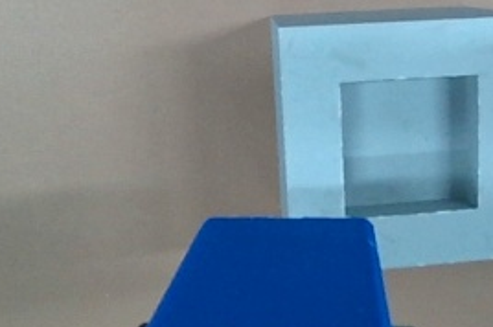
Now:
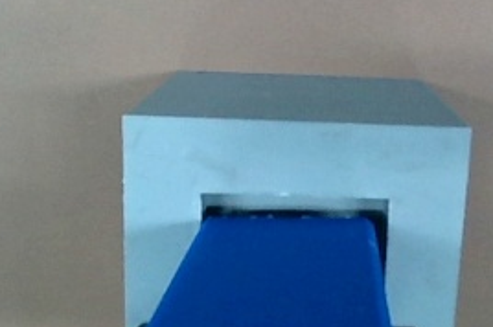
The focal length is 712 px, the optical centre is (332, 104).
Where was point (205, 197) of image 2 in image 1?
[343, 86]
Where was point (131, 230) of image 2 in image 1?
[290, 117]
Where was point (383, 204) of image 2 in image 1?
[474, 79]
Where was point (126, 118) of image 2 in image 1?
[280, 31]
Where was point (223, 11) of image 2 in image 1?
out of view
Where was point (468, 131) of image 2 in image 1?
out of view
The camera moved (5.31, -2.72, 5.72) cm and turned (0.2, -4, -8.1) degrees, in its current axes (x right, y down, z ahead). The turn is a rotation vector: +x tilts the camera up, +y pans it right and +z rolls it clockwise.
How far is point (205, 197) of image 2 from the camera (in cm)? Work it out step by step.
Same point in image 1: (343, 86)
Lens distortion: small
Corrected for the turn = (343, 86) rotated by (-0.2, 4, 8.1) degrees = (395, 94)
Disparity in x = 395 - 205 = 190 px
Pixels from centre = 395 - 332 = 63 px
Depth = (focal length * move right - pixels from centre * move ahead) / disparity = (712 * 5.31 - 63 * 5.72) / 190 = (3780.72 - 360.36) / 190 = 3420.36 / 190 = 18.0 cm
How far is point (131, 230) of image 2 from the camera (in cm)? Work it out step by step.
Same point in image 1: (290, 117)
Lens distortion: small
Corrected for the turn = (290, 117) rotated by (-0.2, 4, 8.1) degrees = (338, 117)
Disparity in x = 338 - 131 = 207 px
Pixels from centre = 338 - 332 = 6 px
Depth = (focal length * move right - pixels from centre * move ahead) / disparity = (712 * 5.31 - 6 * 5.72) / 207 = (3780.72 - 34.32) / 207 = 3746.4 / 207 = 18.1 cm
